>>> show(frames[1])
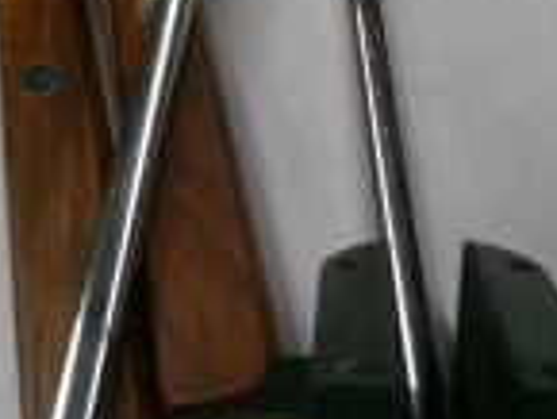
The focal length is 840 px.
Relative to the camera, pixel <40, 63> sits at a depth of twelve centimetres.
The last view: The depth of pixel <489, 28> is thirteen centimetres.
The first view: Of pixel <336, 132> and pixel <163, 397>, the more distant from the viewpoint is pixel <336, 132>.
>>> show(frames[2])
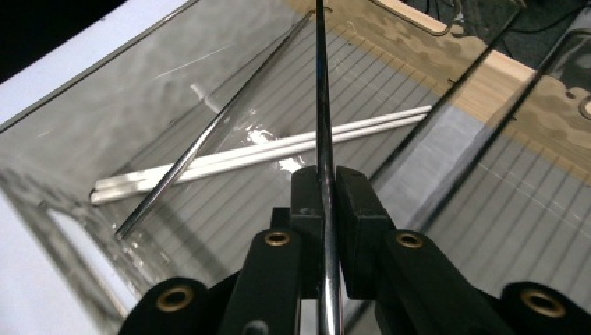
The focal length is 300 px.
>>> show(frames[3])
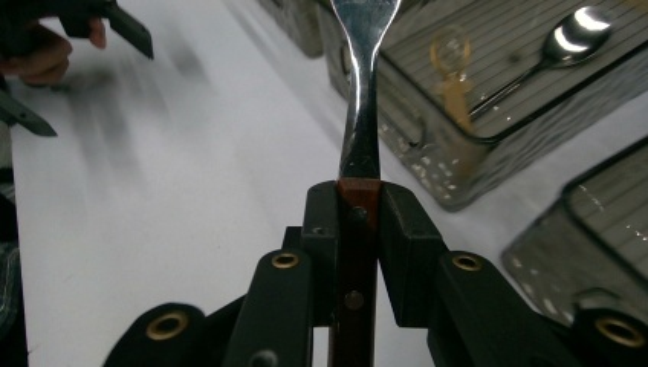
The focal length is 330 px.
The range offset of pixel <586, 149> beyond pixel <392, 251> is thirteen centimetres.
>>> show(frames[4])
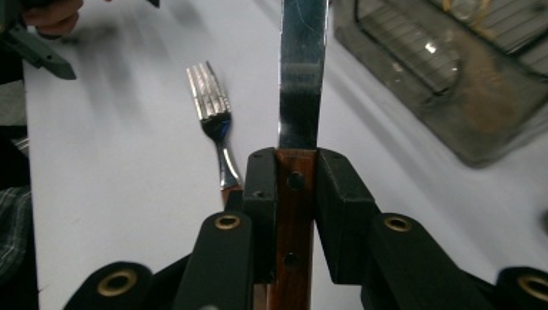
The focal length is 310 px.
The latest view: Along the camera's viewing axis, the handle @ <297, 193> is nine centimetres out.
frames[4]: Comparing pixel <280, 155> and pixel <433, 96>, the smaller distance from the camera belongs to pixel <280, 155>.
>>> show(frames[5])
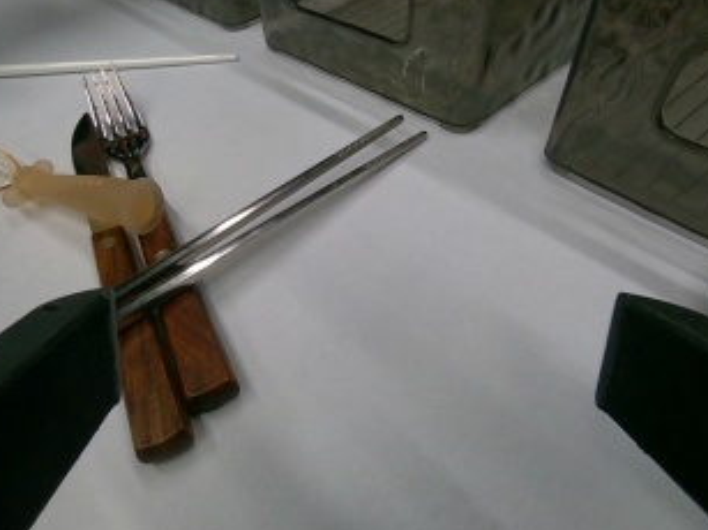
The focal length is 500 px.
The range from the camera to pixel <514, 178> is twenty-one centimetres.
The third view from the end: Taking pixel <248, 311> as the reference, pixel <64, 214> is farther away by twenty centimetres.
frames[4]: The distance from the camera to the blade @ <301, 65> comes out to nine centimetres.
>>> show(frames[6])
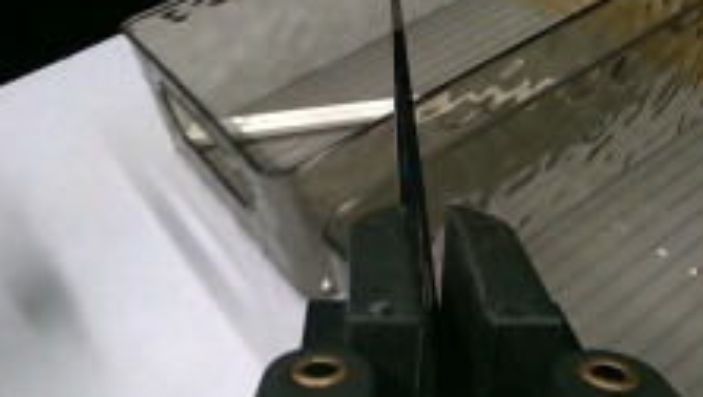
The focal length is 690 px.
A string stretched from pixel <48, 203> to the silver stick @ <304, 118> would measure fourteen centimetres.
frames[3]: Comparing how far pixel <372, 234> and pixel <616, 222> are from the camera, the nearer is pixel <372, 234>.
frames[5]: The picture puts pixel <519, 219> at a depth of nineteen centimetres.
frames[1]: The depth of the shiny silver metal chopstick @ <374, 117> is twelve centimetres.
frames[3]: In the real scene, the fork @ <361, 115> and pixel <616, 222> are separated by nineteen centimetres, point to point.
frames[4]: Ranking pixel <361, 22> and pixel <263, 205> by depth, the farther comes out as pixel <361, 22>.
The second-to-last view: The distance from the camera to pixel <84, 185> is eighteen centimetres.
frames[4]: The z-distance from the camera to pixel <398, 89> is twenty centimetres.
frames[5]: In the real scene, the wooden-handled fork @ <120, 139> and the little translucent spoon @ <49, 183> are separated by five centimetres, point to point.
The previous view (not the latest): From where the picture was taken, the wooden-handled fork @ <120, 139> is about twenty-four centimetres away.
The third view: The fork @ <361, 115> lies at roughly nine centimetres from the camera.
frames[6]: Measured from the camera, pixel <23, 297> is thirty-two centimetres away.
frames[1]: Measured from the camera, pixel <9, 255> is eleven centimetres away.
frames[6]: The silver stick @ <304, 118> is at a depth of thirty-seven centimetres.
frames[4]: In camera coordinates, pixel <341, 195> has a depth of seven centimetres.
